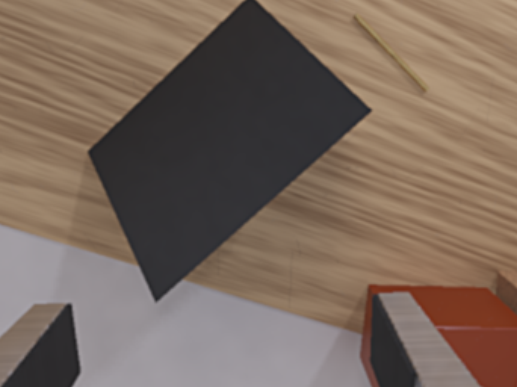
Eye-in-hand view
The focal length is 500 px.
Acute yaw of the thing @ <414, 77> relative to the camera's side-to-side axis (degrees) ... 42
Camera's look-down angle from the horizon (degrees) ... 75
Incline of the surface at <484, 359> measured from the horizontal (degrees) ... 0
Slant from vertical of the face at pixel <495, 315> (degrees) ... 0
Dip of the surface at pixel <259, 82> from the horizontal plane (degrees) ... 49
